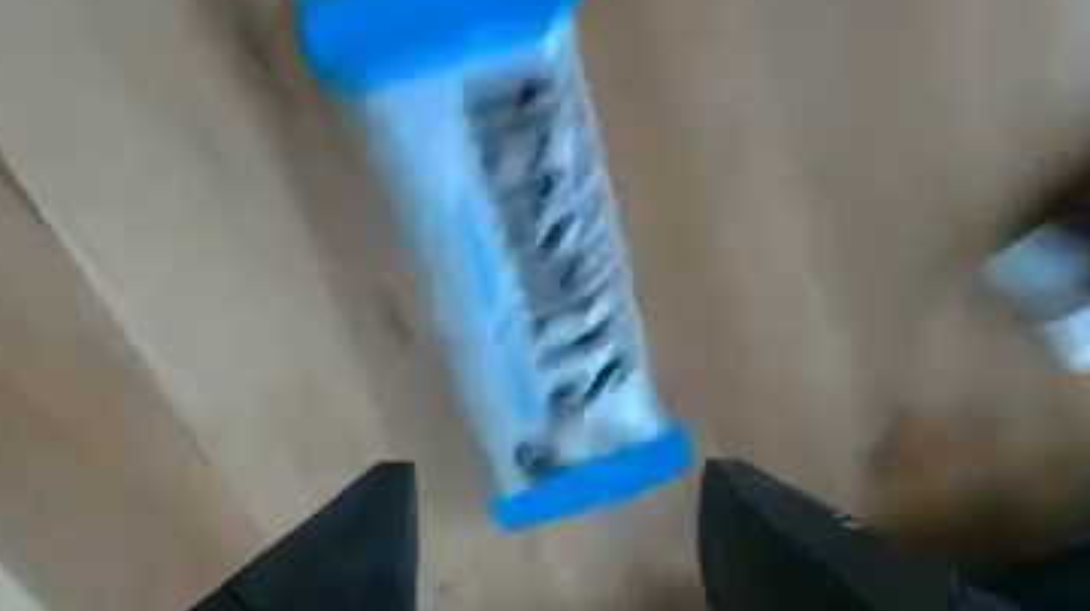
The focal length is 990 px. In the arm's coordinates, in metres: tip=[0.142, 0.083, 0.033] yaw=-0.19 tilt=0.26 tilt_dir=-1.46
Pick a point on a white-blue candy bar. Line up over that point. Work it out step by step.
White-blue candy bar: at (510, 285)
Where the gripper would land: (535, 306)
Error right in the image ≈ -0.004 m
Error up in the image ≈ 0.004 m
Image right, in the arm's axes = (cos(yaw), sin(yaw)) = (cos(-0.19), sin(-0.19)) = (0.982, -0.189)
Image up, in the arm's axes = (-sin(yaw), cos(yaw)) = (0.189, 0.982)
Move = error right * image right + error up * image up = -0.004 * (0.982, -0.189) + 0.004 * (0.189, 0.982) = (-0.003, 0.005) m
New position = tip + move = (0.142, 0.083) + (-0.003, 0.005) = (0.139, 0.088) m
Distance to move = sqrt((-0.003)^2 + 0.005^2) = 0.006 m
Lined up before moving (within 0.02 m)? 0.006 < 0.02, so yes
